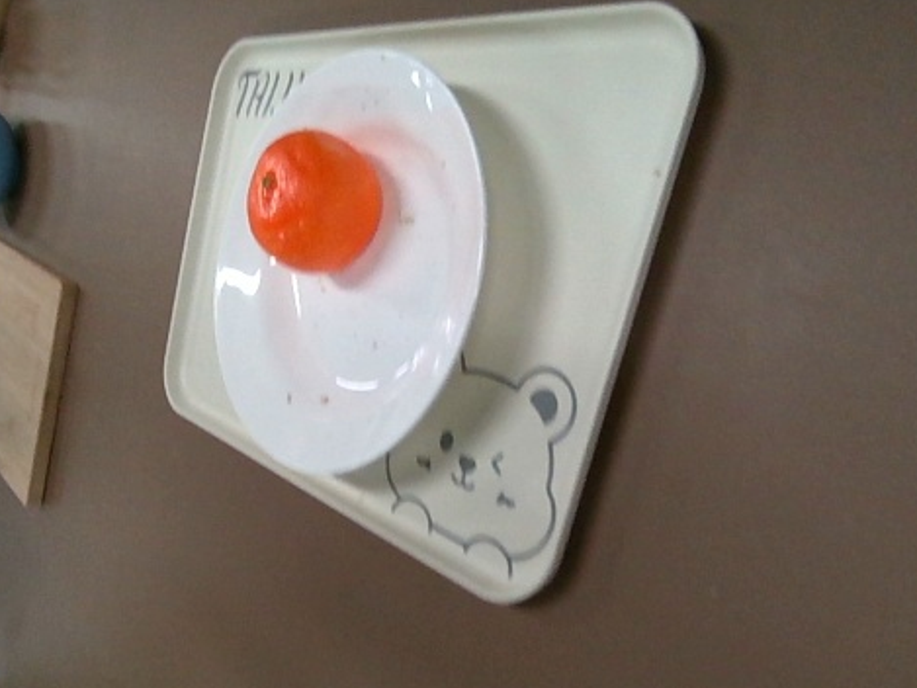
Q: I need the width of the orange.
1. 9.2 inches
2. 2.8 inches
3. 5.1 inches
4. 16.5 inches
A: 2
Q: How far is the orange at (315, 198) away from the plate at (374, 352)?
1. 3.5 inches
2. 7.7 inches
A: 1
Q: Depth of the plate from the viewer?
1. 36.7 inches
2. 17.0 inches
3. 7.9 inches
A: 2
